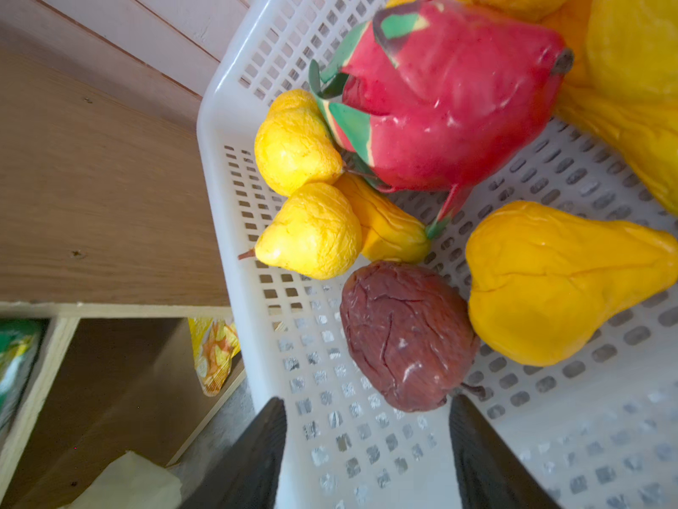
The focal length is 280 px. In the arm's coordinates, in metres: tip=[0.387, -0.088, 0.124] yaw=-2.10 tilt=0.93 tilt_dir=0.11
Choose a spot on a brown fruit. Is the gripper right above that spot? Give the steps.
Brown fruit: pixel (407, 335)
Going straight down, the gripper lands at: (419, 389)
Error right in the picture: about -0.004 m
Error up in the picture: about 0.022 m
Picture right, in the arm's axes = (cos(yaw), sin(yaw)) = (cos(-2.10), sin(-2.10)) = (-0.505, -0.863)
Picture up, in the arm's axes = (-sin(yaw), cos(yaw)) = (0.863, -0.505)
Move = error right * picture right + error up * picture up = -0.004 * (-0.505, -0.863) + 0.022 * (0.863, -0.505) = (0.021, -0.008) m
New position = tip + move = (0.387, -0.088) + (0.021, -0.008) = (0.408, -0.096) m
Distance to move = sqrt(0.021^2 + (-0.008)^2) = 0.022 m
Lined up (within 0.02 m)? 0.022 >= 0.02, so no
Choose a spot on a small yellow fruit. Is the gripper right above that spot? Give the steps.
Small yellow fruit: pixel (309, 231)
Going straight down, the gripper lands at: (419, 389)
Error right in the picture: about -0.050 m
Error up in the picture: about 0.072 m
Picture right, in the arm's axes = (cos(yaw), sin(yaw)) = (cos(-2.10), sin(-2.10)) = (-0.505, -0.863)
Picture up, in the arm's axes = (-sin(yaw), cos(yaw)) = (0.863, -0.505)
Move = error right * picture right + error up * picture up = -0.050 * (-0.505, -0.863) + 0.072 * (0.863, -0.505) = (0.087, 0.007) m
New position = tip + move = (0.387, -0.088) + (0.087, 0.007) = (0.474, -0.081) m
Distance to move = sqrt(0.087^2 + 0.007^2) = 0.087 m
Lined up (within 0.02 m)? 0.087 >= 0.02, so no
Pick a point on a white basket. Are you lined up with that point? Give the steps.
White basket: pixel (213, 176)
Going straight down, the gripper lands at: (419, 389)
Error right in the picture: about -0.143 m
Error up in the picture: about 0.125 m
Picture right, in the arm's axes = (cos(yaw), sin(yaw)) = (cos(-2.10), sin(-2.10)) = (-0.505, -0.863)
Picture up, in the arm's axes = (-sin(yaw), cos(yaw)) = (0.863, -0.505)
Move = error right * picture right + error up * picture up = -0.143 * (-0.505, -0.863) + 0.125 * (0.863, -0.505) = (0.180, 0.060) m
New position = tip + move = (0.387, -0.088) + (0.180, 0.060) = (0.567, -0.028) m
Distance to move = sqrt(0.180^2 + 0.060^2) = 0.190 m
Lined up (within 0.02 m)? 0.190 >= 0.02, so no
